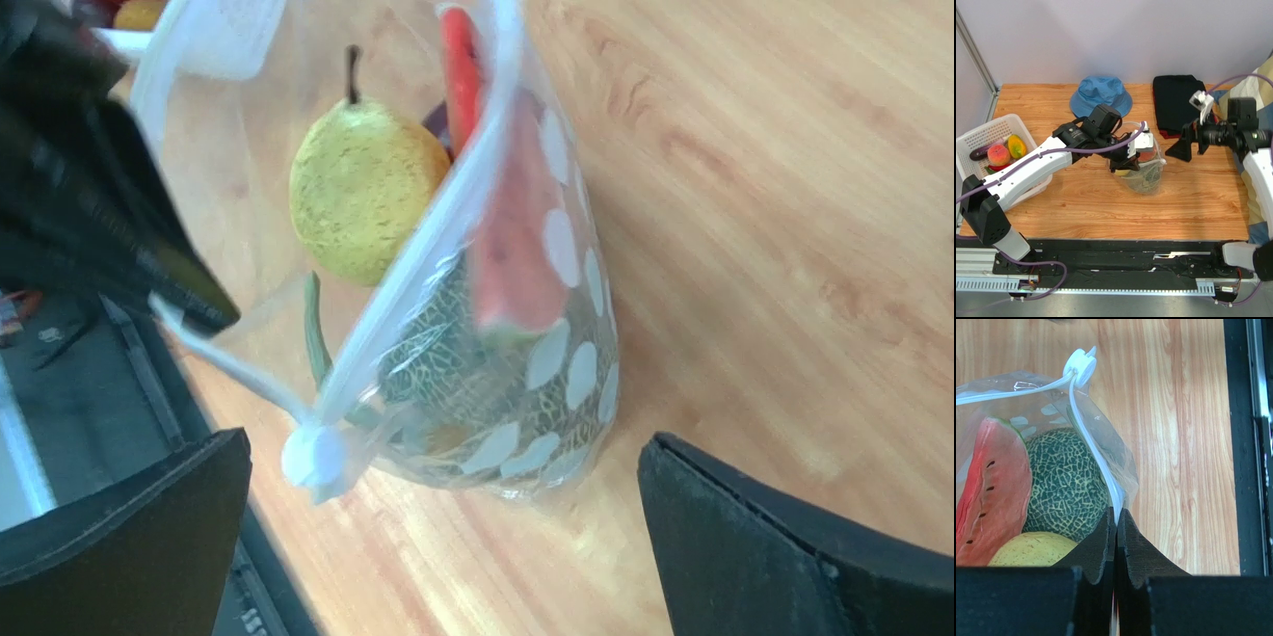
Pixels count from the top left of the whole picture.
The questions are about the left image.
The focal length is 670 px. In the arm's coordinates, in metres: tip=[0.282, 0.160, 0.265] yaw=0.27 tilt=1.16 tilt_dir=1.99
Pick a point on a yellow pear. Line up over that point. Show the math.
Yellow pear: pixel (363, 172)
Spot straight below the gripper: (583, 507)
Error right in the image ≈ -0.056 m
Error up in the image ≈ 0.120 m
Image right, in the arm's axes = (cos(yaw), sin(yaw)) = (cos(0.27), sin(0.27)) = (0.964, 0.267)
Image up, in the arm's axes = (-sin(yaw), cos(yaw)) = (-0.267, 0.964)
Move = error right · image right + error up · image up = -0.056 · (0.964, 0.267) + 0.120 · (-0.267, 0.964) = (-0.086, 0.101) m
New position = tip + move = (0.282, 0.160) + (-0.086, 0.101) = (0.196, 0.261) m
Length of the move = √((-0.086)² + 0.101²) = 0.133 m
Lined up already (within 0.02 m)? 0.133 ≥ 0.02, so no
